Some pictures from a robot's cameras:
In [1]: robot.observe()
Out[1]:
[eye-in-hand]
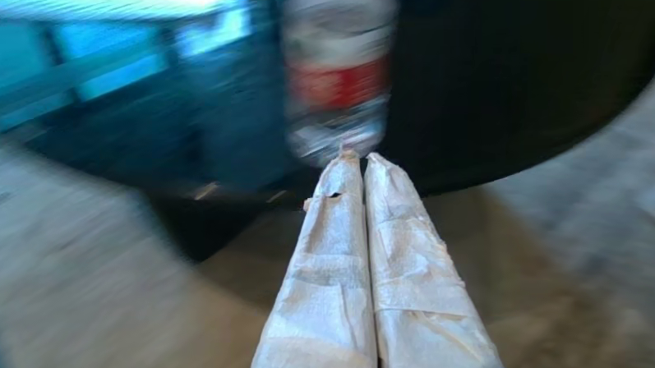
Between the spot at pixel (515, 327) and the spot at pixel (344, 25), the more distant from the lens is the spot at pixel (515, 327).
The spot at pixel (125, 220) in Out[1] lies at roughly 93.1cm from the camera.
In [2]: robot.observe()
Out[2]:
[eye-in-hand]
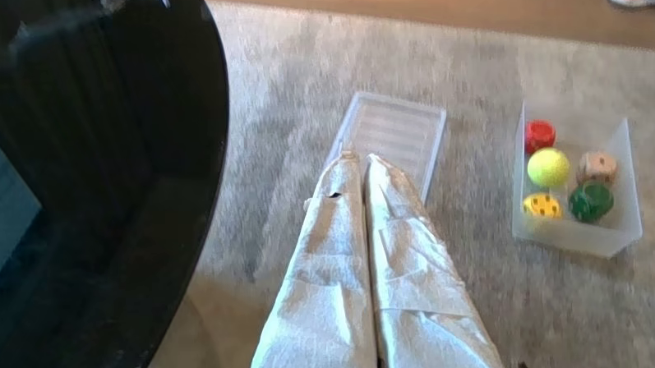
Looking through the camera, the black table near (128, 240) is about 35.0cm away.
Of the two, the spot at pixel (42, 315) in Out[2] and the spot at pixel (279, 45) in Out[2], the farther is the spot at pixel (279, 45) in Out[2].
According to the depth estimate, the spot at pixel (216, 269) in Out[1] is 86.6cm from the camera.
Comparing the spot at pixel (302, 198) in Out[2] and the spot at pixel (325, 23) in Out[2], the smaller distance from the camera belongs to the spot at pixel (302, 198) in Out[2].
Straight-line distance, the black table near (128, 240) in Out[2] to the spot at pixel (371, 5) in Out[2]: 109.9cm.
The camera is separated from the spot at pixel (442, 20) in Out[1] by 57.4cm.
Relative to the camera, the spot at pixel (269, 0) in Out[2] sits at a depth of 131.6cm.
